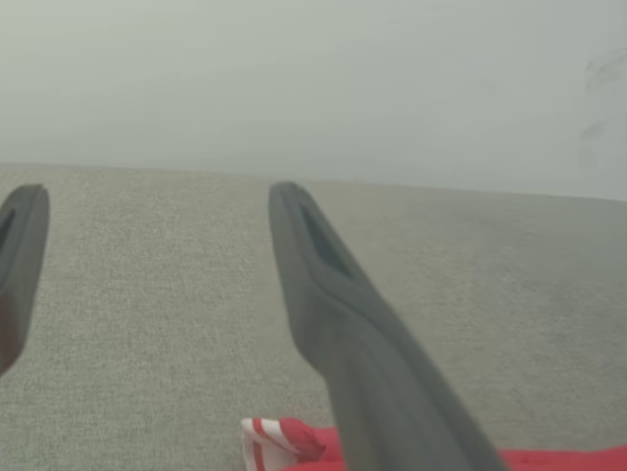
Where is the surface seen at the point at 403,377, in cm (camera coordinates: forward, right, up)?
(7.4, 1.0, -1.7)

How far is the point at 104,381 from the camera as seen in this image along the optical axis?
0.271 metres

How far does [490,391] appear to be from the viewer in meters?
0.346

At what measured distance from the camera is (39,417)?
24.3 centimetres

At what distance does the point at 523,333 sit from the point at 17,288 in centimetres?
37.1

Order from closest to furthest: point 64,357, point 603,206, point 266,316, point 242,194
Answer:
point 64,357
point 266,316
point 242,194
point 603,206

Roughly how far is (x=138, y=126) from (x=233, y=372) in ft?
1.479

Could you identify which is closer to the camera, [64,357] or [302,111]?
[64,357]

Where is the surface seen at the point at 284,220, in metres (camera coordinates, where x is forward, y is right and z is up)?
(0.098, -0.005, 0.003)

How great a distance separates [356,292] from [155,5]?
60.3 centimetres

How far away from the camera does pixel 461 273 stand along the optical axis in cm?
45.1

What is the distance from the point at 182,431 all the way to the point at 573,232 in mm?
443

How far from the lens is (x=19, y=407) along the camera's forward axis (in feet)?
0.802

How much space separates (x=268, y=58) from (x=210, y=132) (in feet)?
0.385

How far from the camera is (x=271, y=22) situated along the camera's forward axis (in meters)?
0.654

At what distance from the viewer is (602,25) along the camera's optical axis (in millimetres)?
825

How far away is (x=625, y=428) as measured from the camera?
35.5 centimetres

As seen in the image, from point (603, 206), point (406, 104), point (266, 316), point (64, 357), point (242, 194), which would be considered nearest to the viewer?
point (64, 357)

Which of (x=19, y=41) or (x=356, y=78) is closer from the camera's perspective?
(x=19, y=41)

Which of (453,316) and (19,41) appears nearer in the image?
(453,316)

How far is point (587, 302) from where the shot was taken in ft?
1.519

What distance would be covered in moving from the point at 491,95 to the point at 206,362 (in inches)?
25.85

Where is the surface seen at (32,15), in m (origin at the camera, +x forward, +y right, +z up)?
(0.549, -0.306, 0.242)
